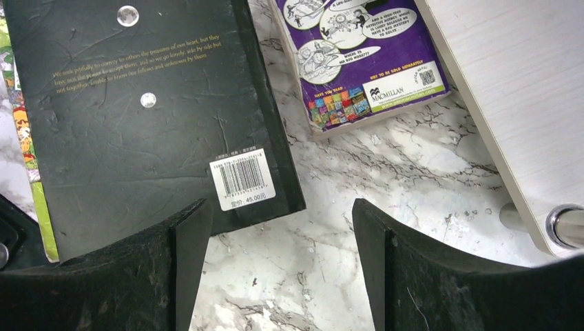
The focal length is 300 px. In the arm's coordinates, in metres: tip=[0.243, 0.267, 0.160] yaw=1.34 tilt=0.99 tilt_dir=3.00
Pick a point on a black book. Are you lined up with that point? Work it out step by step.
Black book: pixel (157, 129)
Where the gripper would land, going straight down: (291, 203)
Offset right in the picture ≈ -0.082 m
Offset up in the picture ≈ 0.047 m
Picture right, in the arm's axes = (cos(yaw), sin(yaw)) = (cos(1.34), sin(1.34)) = (0.229, 0.973)
Picture up, in the arm's axes = (-sin(yaw), cos(yaw)) = (-0.973, 0.229)
Move = offset right × picture right + offset up × picture up = -0.082 × (0.229, 0.973) + 0.047 × (-0.973, 0.229) = (-0.065, -0.069) m
Target = tip + move = (0.243, 0.267) + (-0.065, -0.069) = (0.178, 0.198) m
Length of the move = √((-0.065)² + (-0.069)²) = 0.095 m
Lined up (within 0.02 m)? 0.095 ≥ 0.02, so no
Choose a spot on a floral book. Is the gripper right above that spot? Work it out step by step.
Floral book: pixel (41, 220)
Where the gripper would land, going straight down: (291, 203)
Offset right in the picture ≈ -0.157 m
Offset up in the picture ≈ -0.009 m
Picture right, in the arm's axes = (cos(yaw), sin(yaw)) = (cos(1.34), sin(1.34)) = (0.229, 0.973)
Picture up, in the arm's axes = (-sin(yaw), cos(yaw)) = (-0.973, 0.229)
Move = offset right × picture right + offset up × picture up = -0.157 × (0.229, 0.973) + (-0.009) × (-0.973, 0.229) = (-0.027, -0.155) m
Target = tip + move = (0.243, 0.267) + (-0.027, -0.155) = (0.216, 0.112) m
Length of the move = √((-0.027)² + (-0.155)²) = 0.157 m
Lined up (within 0.02 m)? 0.157 ≥ 0.02, so no
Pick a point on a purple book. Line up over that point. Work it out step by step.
Purple book: pixel (361, 54)
Where the gripper would land, going straight down: (291, 203)
Offset right in the picture ≈ 0.055 m
Offset up in the picture ≈ 0.132 m
Picture right, in the arm's axes = (cos(yaw), sin(yaw)) = (cos(1.34), sin(1.34)) = (0.229, 0.973)
Picture up, in the arm's axes = (-sin(yaw), cos(yaw)) = (-0.973, 0.229)
Move = offset right × picture right + offset up × picture up = 0.055 × (0.229, 0.973) + 0.132 × (-0.973, 0.229) = (-0.116, 0.084) m
Target = tip + move = (0.243, 0.267) + (-0.116, 0.084) = (0.127, 0.351) m
Length of the move = √((-0.116)² + 0.084²) = 0.143 m
Lined up before moving (within 0.02 m)? 0.143 ≥ 0.02, so no
